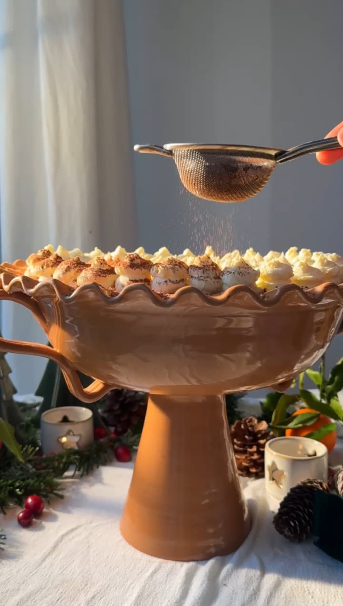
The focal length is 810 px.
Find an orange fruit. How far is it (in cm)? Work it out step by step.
Location: (314, 428)
Endpoints: (292, 415), (336, 439)
Span in the image = √((336 − 292)² + (439 − 415)²) = 50 px
Real span ≈ 6.1 cm
Distance = focal length × real span ÷ span in the image = 810 × 6.1 ÷ 50 = 98.8 cm
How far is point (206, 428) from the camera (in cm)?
82.4
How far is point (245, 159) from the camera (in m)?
0.879
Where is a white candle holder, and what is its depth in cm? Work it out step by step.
Location: (293, 463)
Endpoints: (265, 476), (326, 448)
Span in the image = √((326 − 265)² + (476 − 448)²) = 67 px
Real span ≈ 7.4 cm
Distance = focal length × real span ÷ span in the image = 810 × 7.4 ÷ 67 = 89.5 cm
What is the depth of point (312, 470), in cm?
88.1
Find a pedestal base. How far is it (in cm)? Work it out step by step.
Location: (185, 482)
Endpoints: (185, 397), (185, 560)
Span in the image = 560 − 397 = 163 px
Real span ≈ 16.4 cm
Distance = focal length × real span ÷ span in the image = 810 × 16.4 ÷ 163 = 81.5 cm
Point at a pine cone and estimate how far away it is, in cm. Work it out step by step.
Location: (298, 510)
Endpoints: (285, 537), (312, 479)
Span in the image = √((312 − 285)² + (537 − 479)²) = 64 px
Real span ≈ 6.5 cm
Distance = focal length × real span ÷ span in the image = 810 × 6.5 ÷ 64 = 82.3 cm
